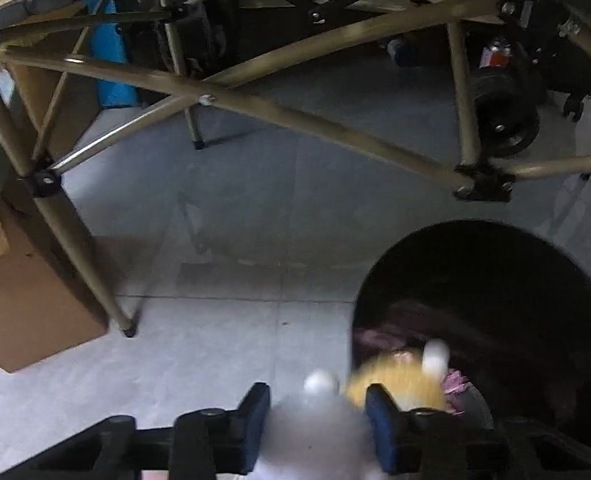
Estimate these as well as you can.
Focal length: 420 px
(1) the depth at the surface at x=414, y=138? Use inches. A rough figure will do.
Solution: The depth is 33 in.
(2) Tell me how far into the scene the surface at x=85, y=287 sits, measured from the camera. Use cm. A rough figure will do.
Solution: Roughly 55 cm.
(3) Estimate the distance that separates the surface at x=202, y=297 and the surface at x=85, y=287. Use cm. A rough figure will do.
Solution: They're about 18 cm apart.
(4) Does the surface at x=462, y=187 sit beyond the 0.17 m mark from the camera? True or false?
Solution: true
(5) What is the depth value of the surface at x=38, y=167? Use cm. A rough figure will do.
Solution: Roughly 35 cm.
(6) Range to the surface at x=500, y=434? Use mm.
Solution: 81 mm.
